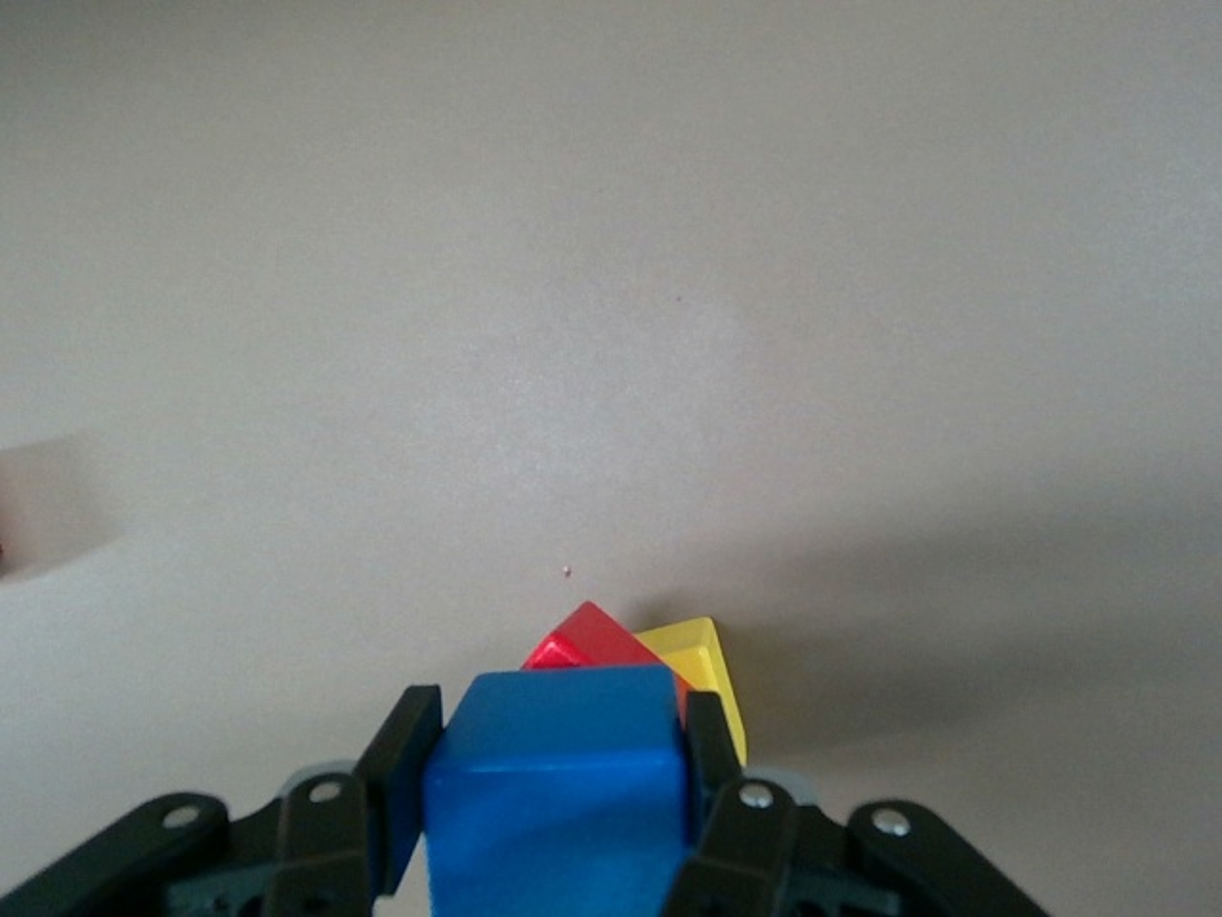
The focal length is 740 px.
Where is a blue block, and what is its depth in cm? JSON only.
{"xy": [558, 768], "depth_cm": 12.8}
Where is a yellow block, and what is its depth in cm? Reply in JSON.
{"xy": [690, 648], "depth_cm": 24.5}
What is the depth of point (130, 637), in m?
0.324
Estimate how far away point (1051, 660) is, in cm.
26.4
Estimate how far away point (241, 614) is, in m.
0.315
